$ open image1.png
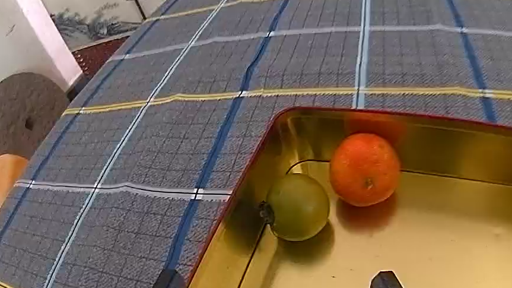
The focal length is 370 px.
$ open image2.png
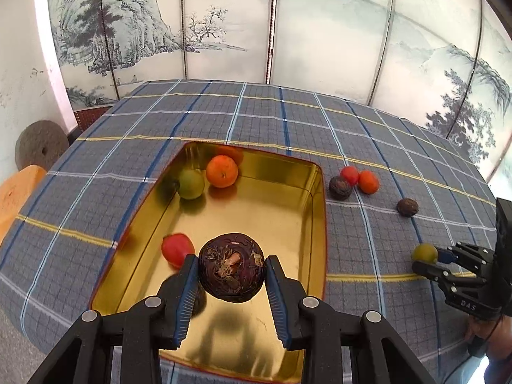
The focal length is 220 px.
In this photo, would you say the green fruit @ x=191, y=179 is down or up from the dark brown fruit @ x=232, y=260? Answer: up
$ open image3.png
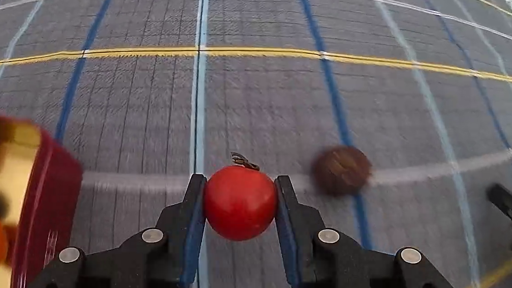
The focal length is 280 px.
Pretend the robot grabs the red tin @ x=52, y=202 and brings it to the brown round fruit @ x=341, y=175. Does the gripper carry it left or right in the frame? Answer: right
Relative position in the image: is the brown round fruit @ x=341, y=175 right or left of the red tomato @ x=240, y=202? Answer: right
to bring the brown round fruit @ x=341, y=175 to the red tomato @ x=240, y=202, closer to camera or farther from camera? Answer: closer
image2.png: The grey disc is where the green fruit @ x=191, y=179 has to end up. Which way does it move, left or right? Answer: left
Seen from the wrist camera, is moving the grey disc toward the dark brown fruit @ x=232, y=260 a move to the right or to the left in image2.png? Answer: right
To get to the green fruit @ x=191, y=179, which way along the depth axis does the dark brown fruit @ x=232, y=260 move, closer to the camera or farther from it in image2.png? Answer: farther
